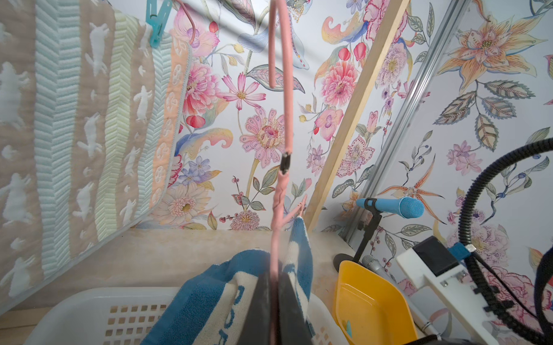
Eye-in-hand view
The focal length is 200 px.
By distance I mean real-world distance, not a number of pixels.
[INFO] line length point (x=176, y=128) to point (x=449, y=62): 83.8 cm
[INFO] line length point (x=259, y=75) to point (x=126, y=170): 33.5 cm
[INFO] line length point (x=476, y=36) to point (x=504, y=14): 6.2 cm
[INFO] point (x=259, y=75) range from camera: 47.9 cm
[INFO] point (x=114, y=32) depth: 20.5 cm
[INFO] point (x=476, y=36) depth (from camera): 60.7 cm
